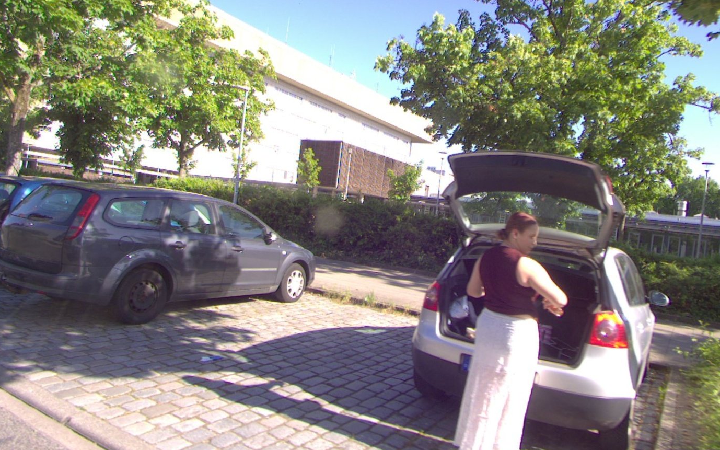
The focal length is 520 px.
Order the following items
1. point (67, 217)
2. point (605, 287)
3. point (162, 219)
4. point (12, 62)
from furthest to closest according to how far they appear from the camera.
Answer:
point (12, 62) > point (162, 219) > point (67, 217) > point (605, 287)

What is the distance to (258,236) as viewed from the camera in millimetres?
7534

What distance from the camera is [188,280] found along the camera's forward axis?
251 inches

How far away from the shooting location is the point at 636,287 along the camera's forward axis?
4385 millimetres

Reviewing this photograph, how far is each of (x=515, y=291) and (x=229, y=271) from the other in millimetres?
4638

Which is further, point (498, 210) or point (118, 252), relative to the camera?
point (118, 252)

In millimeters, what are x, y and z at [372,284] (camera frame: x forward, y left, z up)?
(10508, -257, -1156)

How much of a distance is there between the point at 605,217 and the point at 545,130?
25.2ft

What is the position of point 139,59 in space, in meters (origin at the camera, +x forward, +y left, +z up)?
(9.97, 4.15, 2.99)

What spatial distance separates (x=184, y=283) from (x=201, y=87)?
16.1m

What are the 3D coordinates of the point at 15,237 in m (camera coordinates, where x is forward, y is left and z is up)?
(5.78, 3.71, -0.12)

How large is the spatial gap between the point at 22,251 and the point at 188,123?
1476 cm

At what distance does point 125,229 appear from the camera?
5.75m

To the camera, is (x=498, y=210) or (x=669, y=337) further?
(x=669, y=337)

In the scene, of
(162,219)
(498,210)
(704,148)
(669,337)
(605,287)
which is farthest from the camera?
(704,148)

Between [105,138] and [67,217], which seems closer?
[67,217]

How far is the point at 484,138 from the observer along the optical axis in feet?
45.0

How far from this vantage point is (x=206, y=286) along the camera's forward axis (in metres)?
6.66

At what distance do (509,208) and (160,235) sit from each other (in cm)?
393

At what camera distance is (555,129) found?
34.7ft

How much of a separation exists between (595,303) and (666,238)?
49.3 metres

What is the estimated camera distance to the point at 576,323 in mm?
4042

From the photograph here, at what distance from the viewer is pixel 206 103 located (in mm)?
19279
